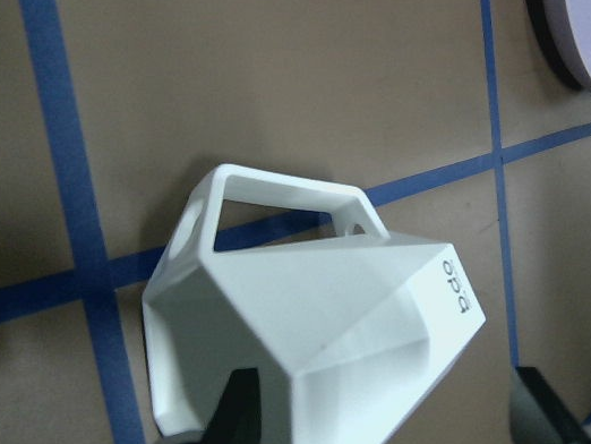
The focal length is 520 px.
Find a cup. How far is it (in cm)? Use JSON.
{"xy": [311, 330], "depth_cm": 13.9}
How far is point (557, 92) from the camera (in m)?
0.373
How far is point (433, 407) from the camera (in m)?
0.288
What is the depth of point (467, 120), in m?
0.300
